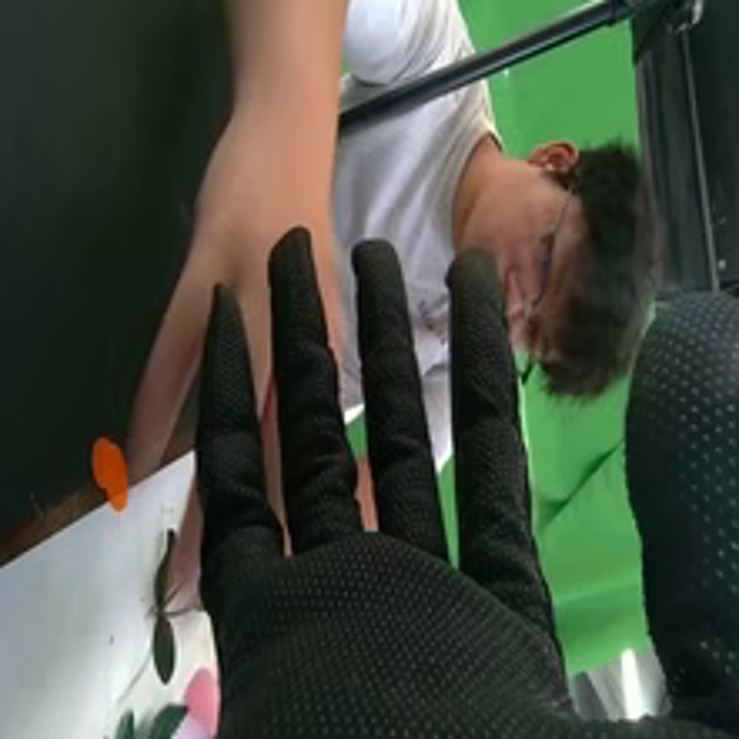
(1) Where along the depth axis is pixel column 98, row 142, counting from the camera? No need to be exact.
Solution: 18 cm
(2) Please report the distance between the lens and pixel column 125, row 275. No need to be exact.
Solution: 19 cm
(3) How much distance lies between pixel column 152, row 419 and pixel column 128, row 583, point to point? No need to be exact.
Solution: 4 cm
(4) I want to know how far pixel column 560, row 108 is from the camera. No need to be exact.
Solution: 124 cm
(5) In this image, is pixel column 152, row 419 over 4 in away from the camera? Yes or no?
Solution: yes
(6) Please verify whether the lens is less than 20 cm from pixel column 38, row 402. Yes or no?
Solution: yes
